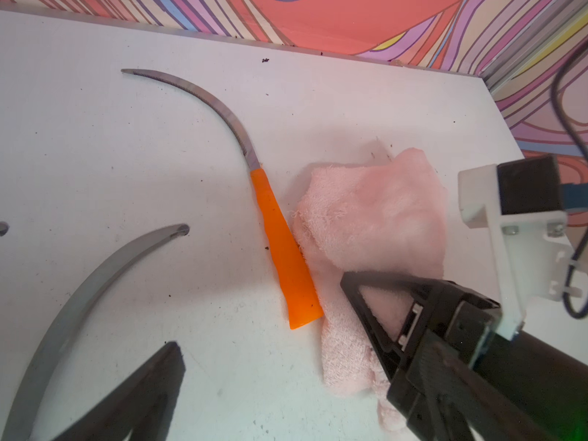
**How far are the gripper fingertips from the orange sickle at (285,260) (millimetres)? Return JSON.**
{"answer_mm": 132}

